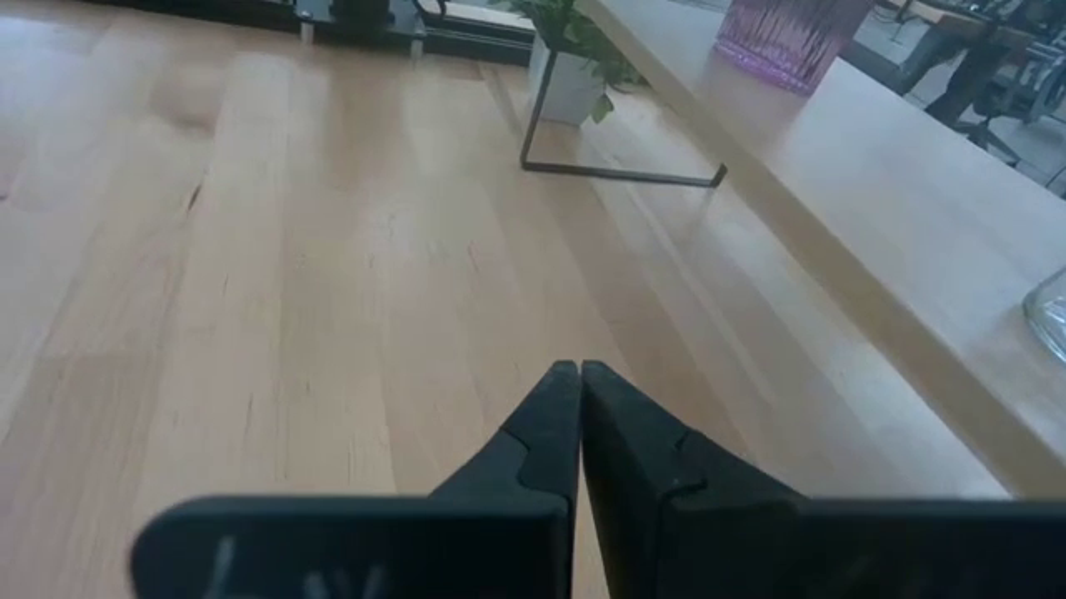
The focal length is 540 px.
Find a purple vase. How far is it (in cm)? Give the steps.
Location: (783, 35)
Edges: (717, 47), (841, 47)
Size in the image = 841 - 717 = 124 px
True size ≈ 6.5 cm
Depth = focal length × true size / size in the image = 540 × 6.5 / 124 = 28.3 cm
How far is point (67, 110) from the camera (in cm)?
35.3
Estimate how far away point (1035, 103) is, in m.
3.01
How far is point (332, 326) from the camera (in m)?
0.28
